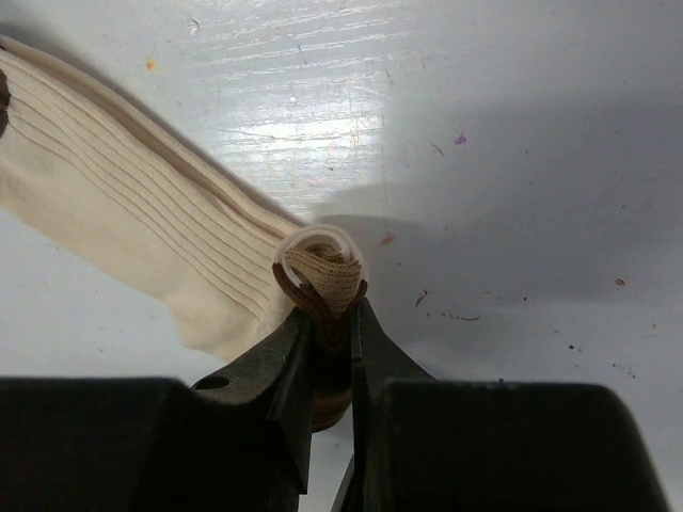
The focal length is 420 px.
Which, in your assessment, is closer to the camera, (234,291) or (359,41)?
(359,41)

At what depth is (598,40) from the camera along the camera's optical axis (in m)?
0.09

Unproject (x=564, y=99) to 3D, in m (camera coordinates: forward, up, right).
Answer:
(0.103, 0.038, 0.053)

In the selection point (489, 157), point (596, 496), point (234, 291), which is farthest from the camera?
point (234, 291)

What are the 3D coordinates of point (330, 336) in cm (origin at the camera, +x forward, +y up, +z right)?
(13.3, -2.6, -0.6)

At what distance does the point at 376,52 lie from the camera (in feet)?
0.35

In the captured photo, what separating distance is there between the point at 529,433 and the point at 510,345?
13.3 cm

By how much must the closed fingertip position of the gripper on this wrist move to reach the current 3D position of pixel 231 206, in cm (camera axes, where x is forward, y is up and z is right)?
(0.3, 3.6, -3.8)

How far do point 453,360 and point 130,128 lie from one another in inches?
5.76

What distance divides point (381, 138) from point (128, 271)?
13.5cm

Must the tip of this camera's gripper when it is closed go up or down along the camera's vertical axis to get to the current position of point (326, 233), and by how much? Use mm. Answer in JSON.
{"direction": "up", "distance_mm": 26}

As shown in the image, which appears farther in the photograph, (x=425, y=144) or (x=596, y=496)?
(x=425, y=144)

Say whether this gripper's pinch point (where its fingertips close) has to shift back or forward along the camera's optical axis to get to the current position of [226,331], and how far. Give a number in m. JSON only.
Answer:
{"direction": "forward", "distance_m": 0.040}

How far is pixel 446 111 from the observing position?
112 millimetres

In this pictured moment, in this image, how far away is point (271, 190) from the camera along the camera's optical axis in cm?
14.3

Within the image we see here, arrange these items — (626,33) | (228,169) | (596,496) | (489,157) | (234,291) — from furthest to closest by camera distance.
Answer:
(234,291)
(228,169)
(489,157)
(626,33)
(596,496)

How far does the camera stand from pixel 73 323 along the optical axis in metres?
0.23

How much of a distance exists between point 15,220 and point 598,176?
237mm

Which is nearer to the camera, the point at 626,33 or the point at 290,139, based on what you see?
the point at 626,33

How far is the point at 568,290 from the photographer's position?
13.4cm

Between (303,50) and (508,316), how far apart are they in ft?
0.35

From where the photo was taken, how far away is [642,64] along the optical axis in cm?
9.4

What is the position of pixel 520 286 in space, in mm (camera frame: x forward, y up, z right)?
(138, -11, 56)

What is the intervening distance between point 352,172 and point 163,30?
0.07m

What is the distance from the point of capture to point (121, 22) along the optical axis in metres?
0.12

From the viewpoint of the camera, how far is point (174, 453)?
3.8 centimetres

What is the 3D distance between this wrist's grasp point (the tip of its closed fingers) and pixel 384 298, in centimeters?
2.0
